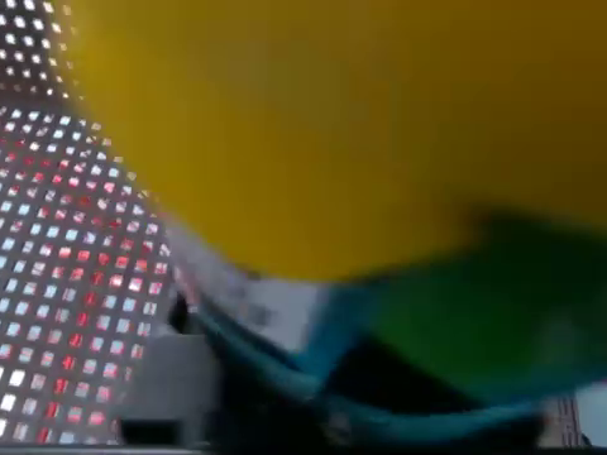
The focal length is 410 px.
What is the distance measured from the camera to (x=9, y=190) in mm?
221

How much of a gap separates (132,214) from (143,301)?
0.052 metres

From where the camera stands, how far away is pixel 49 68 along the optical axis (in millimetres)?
229

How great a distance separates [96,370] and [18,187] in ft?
0.389

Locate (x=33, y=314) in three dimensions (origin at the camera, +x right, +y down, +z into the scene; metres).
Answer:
(-0.135, 0.043, 0.194)

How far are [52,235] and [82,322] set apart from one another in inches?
2.11

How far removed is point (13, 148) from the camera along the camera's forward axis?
9.17 inches

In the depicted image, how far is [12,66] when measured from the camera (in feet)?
0.746

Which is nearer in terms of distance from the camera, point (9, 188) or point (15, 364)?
point (15, 364)

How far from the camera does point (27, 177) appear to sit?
22.6cm

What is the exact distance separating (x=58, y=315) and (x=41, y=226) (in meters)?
0.053

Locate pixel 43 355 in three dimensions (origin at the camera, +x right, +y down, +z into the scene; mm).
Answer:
(-125, 62, 186)

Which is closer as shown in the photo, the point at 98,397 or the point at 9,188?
the point at 98,397

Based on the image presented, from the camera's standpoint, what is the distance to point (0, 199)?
21.8 centimetres

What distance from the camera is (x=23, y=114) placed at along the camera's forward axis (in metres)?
0.244

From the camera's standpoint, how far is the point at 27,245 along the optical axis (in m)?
0.210

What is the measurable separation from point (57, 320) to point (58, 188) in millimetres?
77

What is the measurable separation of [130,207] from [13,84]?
4.38 inches

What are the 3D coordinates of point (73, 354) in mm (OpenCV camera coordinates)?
(-110, 61, 188)

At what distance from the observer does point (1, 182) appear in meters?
0.223
